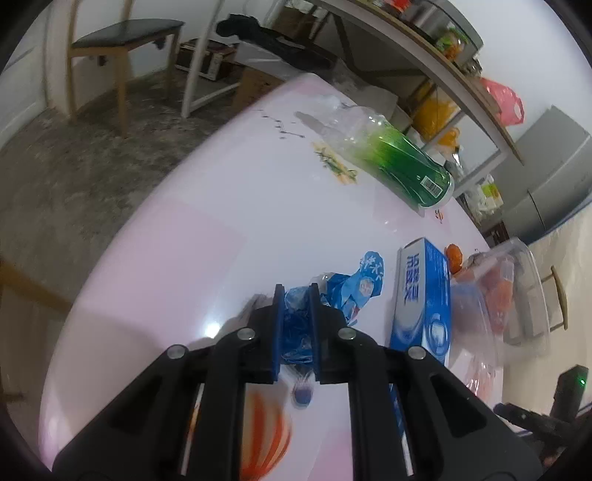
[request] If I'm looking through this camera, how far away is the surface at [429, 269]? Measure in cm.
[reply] 18.4 centimeters
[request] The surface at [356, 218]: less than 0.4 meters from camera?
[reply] yes
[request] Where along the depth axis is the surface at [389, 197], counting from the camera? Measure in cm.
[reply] 27.9 centimeters
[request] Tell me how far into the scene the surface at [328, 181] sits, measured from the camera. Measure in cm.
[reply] 23.1 centimeters
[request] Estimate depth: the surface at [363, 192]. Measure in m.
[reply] 0.254 meters
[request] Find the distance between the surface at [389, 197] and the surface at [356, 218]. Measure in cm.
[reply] 9.0 centimeters
